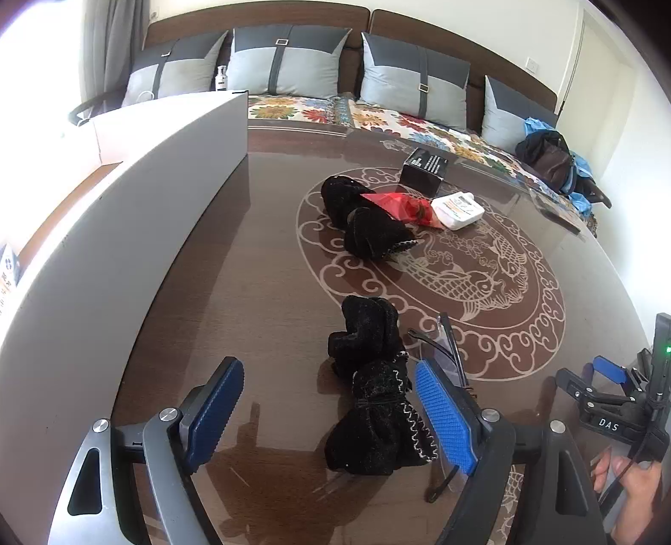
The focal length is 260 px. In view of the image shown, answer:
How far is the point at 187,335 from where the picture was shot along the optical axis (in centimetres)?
15.8

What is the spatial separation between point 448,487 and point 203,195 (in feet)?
1.055

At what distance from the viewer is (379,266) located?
0.231 m

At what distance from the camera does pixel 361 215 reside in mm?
214

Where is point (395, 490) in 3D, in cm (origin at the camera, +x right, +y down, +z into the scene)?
(3.7, 12.7, 11.2)

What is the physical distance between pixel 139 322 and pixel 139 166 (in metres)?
0.108

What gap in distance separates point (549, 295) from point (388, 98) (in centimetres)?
110.9

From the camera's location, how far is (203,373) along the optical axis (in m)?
0.143

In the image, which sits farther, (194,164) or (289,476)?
(194,164)

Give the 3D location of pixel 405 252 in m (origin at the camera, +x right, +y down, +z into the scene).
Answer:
(0.069, -0.020, 0.250)

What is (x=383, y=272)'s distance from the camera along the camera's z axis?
0.227 m

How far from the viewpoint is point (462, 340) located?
0.192m

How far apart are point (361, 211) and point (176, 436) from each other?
203 millimetres

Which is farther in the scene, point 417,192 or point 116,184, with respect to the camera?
point 417,192

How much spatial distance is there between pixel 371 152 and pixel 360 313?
1.185 feet

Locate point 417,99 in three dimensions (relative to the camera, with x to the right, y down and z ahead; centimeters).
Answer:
(38.3, -81.2, 98.8)

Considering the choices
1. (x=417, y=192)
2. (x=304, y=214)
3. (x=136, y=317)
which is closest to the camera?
(x=136, y=317)

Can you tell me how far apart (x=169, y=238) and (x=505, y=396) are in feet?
0.990

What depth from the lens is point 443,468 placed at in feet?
0.402

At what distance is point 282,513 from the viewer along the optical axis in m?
0.096

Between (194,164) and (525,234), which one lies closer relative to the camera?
(194,164)

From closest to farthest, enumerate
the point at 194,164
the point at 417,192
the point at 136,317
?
the point at 136,317, the point at 194,164, the point at 417,192

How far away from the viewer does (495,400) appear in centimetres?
15.8
